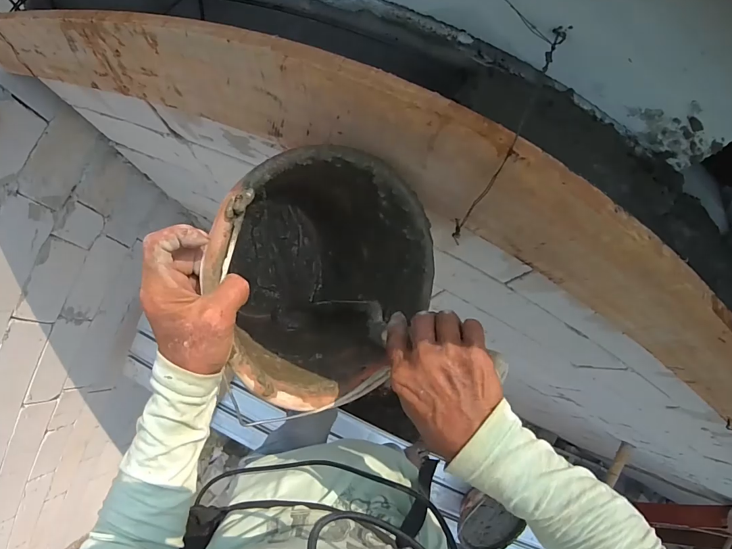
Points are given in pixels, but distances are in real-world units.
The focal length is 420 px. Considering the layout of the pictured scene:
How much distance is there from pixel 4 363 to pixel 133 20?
997 millimetres

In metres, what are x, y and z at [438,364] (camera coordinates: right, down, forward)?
(0.057, 0.067, 0.309)

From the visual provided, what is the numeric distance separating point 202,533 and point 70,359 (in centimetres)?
111.0

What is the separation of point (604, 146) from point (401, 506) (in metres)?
0.454

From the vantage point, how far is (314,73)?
0.317 meters

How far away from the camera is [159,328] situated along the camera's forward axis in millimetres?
270

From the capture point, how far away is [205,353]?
0.279 meters

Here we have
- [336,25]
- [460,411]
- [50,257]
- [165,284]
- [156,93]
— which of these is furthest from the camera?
[50,257]

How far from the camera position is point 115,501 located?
270 mm

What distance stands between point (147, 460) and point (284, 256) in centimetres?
29.8

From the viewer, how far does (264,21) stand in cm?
40.3

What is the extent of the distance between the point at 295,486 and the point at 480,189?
376mm

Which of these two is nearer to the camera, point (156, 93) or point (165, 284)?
point (165, 284)

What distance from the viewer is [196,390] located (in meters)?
0.284

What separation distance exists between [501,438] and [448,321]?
105mm

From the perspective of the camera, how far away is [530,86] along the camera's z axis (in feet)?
1.099

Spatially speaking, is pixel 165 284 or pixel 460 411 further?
pixel 460 411

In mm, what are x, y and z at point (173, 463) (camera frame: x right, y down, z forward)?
(-156, 157, 291)

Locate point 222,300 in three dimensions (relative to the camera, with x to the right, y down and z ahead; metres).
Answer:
(-0.102, 0.018, 0.284)

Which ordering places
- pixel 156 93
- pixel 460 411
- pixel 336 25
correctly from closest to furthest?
pixel 460 411
pixel 336 25
pixel 156 93

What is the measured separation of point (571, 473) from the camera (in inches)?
10.57

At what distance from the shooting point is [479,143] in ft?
1.032
